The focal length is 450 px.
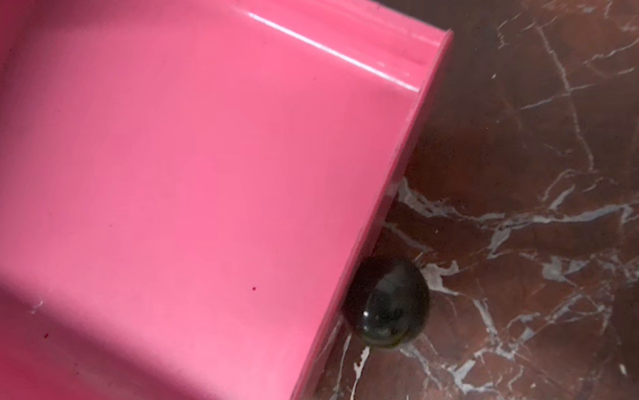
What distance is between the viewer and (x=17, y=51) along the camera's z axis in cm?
18.5

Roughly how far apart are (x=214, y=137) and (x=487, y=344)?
0.420 ft

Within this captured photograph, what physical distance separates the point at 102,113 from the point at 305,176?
81 millimetres

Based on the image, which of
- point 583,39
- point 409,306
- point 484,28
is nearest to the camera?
point 409,306

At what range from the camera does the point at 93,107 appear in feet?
0.59

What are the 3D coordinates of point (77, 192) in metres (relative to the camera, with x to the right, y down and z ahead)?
(-0.089, -0.003, 0.180)

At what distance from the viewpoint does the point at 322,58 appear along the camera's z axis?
167 millimetres

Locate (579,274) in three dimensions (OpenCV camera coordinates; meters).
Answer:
(0.098, 0.026, 0.160)

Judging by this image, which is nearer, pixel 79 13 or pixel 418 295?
pixel 418 295

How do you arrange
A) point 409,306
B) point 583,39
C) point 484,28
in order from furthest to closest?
point 484,28 → point 583,39 → point 409,306

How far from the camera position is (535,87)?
179mm

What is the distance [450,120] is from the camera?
195mm

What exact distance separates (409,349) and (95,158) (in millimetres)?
141

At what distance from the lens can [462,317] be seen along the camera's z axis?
0.585 feet

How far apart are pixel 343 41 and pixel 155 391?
0.13m

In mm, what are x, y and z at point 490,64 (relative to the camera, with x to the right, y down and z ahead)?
(77, -56, 190)

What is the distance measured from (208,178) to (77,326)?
0.07m

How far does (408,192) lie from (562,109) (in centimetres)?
7.2

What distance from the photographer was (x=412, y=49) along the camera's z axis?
0.14 metres

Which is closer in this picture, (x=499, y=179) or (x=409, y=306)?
(x=409, y=306)

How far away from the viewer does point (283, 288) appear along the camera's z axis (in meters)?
0.17

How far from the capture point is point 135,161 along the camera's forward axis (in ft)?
0.58

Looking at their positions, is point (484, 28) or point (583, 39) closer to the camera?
point (583, 39)
